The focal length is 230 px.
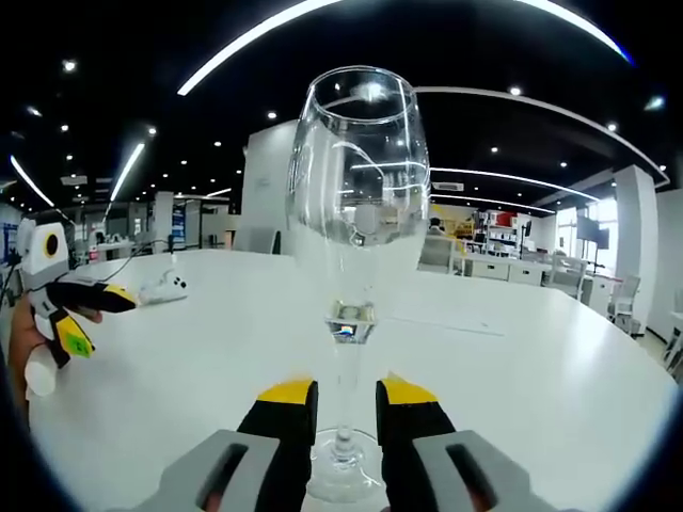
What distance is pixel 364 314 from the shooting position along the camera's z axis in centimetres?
8.9

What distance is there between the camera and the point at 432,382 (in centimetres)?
22.4

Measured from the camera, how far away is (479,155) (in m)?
3.481

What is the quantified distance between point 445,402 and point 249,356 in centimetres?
24.5

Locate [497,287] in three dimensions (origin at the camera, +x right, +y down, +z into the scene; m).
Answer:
(0.564, 0.065, 0.687)

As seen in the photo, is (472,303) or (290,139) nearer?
(472,303)

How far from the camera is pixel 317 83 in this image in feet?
0.220

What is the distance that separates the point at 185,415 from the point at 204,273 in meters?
0.723

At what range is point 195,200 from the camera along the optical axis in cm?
588.3

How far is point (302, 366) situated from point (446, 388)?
0.174 meters

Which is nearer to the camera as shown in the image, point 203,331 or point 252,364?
point 252,364

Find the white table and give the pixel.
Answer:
(555,363)

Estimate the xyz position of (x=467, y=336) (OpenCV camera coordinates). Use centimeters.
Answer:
(21.4, 11.6, 33.6)

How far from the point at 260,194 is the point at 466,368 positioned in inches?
119.80

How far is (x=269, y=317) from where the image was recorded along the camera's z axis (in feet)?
1.337

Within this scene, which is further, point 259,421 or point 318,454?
point 318,454

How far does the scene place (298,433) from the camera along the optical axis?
2.40 inches

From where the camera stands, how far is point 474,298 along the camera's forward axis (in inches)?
22.23
